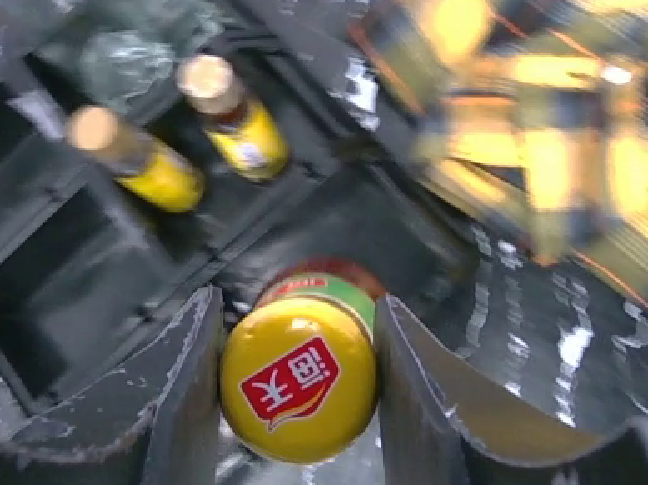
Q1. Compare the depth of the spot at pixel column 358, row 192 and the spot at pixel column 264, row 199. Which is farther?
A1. spot at pixel column 358, row 192

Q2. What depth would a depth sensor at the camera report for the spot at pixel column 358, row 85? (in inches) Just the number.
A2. 21.0

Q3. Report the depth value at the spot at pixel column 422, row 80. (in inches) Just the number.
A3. 19.2

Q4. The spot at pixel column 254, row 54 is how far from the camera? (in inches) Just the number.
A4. 19.6

